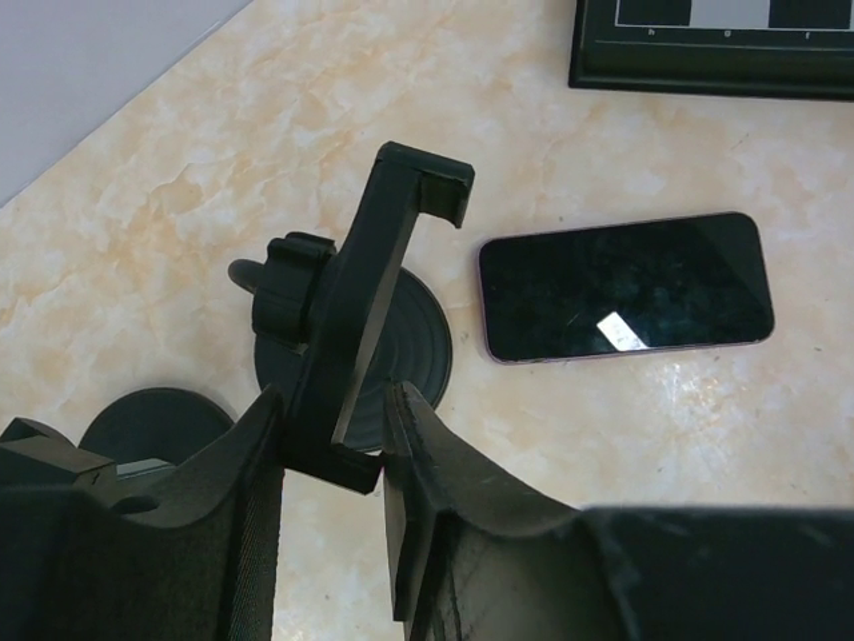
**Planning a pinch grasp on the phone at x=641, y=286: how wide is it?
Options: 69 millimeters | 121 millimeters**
69 millimeters

